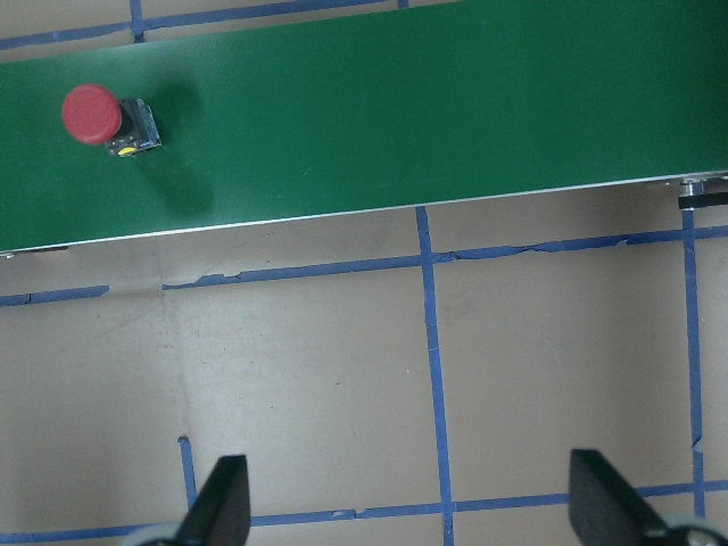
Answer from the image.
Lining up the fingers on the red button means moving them 20.0 centimeters left and 14.6 centimeters up.
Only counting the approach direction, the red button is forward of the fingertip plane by 21.8 centimeters.
